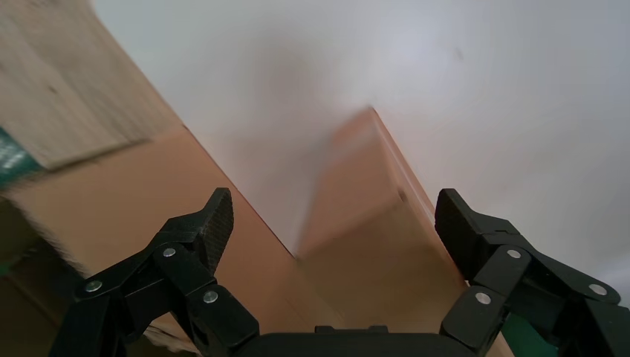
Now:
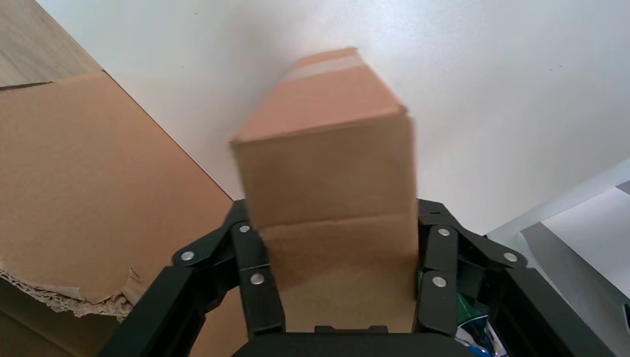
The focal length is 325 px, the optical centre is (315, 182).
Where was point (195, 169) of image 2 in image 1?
[250, 214]
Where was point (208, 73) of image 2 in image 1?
[272, 131]
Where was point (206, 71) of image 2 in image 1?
[270, 129]
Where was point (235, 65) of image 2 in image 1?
[296, 126]
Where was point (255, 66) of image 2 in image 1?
[314, 127]
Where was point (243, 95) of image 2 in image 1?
[300, 151]
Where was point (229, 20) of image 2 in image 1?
[295, 88]
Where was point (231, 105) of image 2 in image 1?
[289, 159]
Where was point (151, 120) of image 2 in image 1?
[218, 168]
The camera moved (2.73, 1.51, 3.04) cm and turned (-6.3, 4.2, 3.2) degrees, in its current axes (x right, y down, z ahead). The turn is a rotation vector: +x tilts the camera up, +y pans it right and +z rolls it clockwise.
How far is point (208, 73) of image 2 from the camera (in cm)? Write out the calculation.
Same point in image 1: (272, 131)
Lens distortion: small
Corrected for the turn = (272, 131) rotated by (6.3, -4.2, -3.2) degrees = (242, 96)
Shift in x = 242 - 208 = 34 px
Pixels from centre = 242 - 315 = -73 px
Depth = (focal length × move right - pixels from centre × move ahead) / shift = (325 × 2.73 - (-73) × 3.04) / 34 = (887.25 - (-221.92)) / 34 = 1109.17 / 34 = 32.6 cm
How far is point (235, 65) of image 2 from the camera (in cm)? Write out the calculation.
Same point in image 1: (296, 126)
Lens distortion: small
Corrected for the turn = (296, 126) rotated by (6.3, -4.2, -3.2) degrees = (267, 90)
Shift in x = 267 - 235 = 32 px
Pixels from centre = 267 - 315 = -48 px
Depth = (focal length × move right - pixels from centre × move ahead) / shift = (325 × 2.73 - (-48) × 3.04) / 32 = (887.25 - (-145.92)) / 32 = 1033.17 / 32 = 32.3 cm
